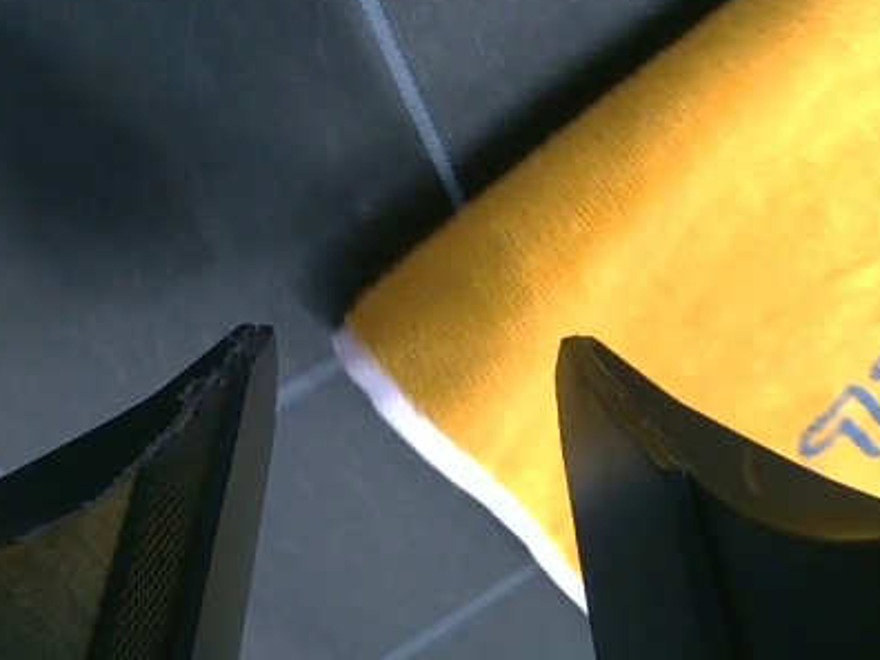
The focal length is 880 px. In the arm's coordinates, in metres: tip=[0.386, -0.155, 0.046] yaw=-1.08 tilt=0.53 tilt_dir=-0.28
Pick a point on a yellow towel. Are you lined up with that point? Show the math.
Yellow towel: at (850, 221)
Going straight down, the gripper lands at: (379, 290)
Gap right in the image: about 0.125 m
Gap up in the image: about -0.012 m, ignoring height (the point only appears above the landing spot because of the viewpoint)
Image right, in the arm's axes = (cos(yaw), sin(yaw)) = (cos(-1.08), sin(-1.08)) = (0.471, -0.882)
Image up, in the arm's axes = (-sin(yaw), cos(yaw)) = (0.882, 0.471)
Move = gap right * image right + gap up * image up = 0.125 * (0.471, -0.882) + (-0.012) * (0.882, 0.471) = (0.048, -0.116) m
Target = tip + move = (0.386, -0.155) + (0.048, -0.116) = (0.434, -0.271) m
Distance to move = sqrt(0.048^2 + (-0.116)^2) = 0.126 m
Lined up (within 0.02 m)? 0.126 >= 0.02, so no
